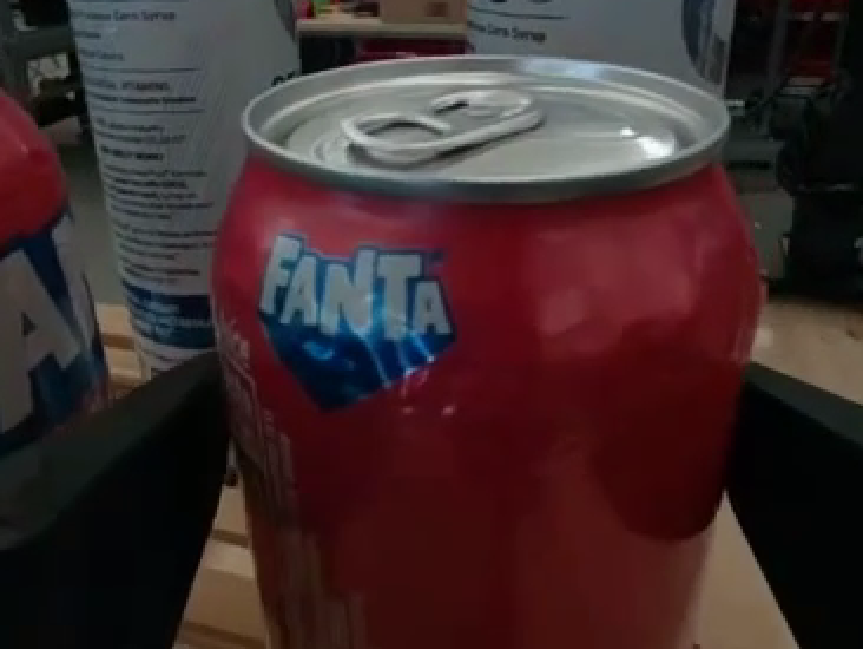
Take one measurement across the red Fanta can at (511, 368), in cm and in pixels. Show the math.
Physical size: about 5.7 cm
Edges: (225, 368), (743, 368)
Size in pixels = 743 - 225 = 518 px
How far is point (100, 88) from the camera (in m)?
0.19
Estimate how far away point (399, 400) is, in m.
0.07
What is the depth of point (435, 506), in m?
0.08
